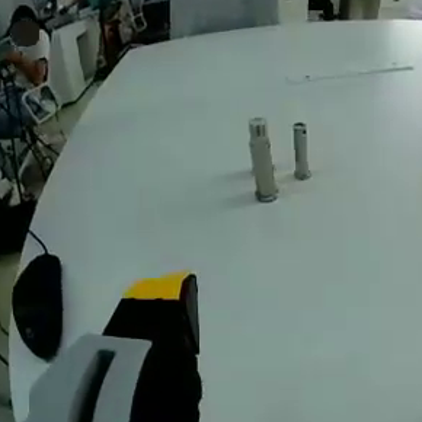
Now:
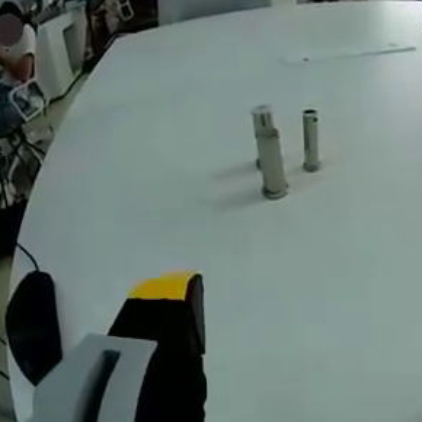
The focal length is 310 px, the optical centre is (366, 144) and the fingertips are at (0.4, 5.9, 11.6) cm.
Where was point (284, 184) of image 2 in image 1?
[274, 189]
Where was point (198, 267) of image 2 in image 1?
[193, 268]
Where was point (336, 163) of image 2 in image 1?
[326, 173]
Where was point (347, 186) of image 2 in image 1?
[341, 195]
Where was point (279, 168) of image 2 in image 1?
[270, 174]
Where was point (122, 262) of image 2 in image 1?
[126, 253]
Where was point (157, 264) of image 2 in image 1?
[158, 263]
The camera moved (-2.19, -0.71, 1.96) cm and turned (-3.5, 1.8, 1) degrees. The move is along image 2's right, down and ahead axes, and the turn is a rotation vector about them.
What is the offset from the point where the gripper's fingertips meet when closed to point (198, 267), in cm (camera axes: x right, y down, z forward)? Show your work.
In image 1: (193, 268)
Lens distortion: too large to triangulate
Estimated depth ≈ 19.9 cm
Right of the camera ≈ -12.9 cm
Down from the camera ≈ 9.4 cm
Offset = (right, down, depth) - fingertips = (-12.9, 9.4, 19.9) - (0.4, 5.9, 11.6) = (-13.3, 3.5, 8.3) cm
Between the fingers? no
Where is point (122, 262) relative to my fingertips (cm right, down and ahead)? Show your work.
In image 1: (126, 253)
Lens distortion: noticeable, but triangulation still works here
Without the rotation = (126, 253) rotated by (3.5, -1.8, -1) degrees = (117, 239)
Shift in y = 239 - 262 = -23 px
Pixels from centre = 239 - 144 = 95 px
Depth = (focal length × move down - pixels from centre × move ahead) / shift = (310 × (-0.71) - 95 × 1.96) / (-23) = (-220.1 - 186.2) / (-23) = -406.3 / (-23) = 17.7 cm
Right of the camera ≈ -19.6 cm
Down from the camera ≈ 9.5 cm
Offset = (right, down, depth) - fingertips = (-19.6, 9.5, 17.7) - (0.4, 5.9, 11.6) = (-20.0, 3.6, 6.1) cm
Between the fingers? no
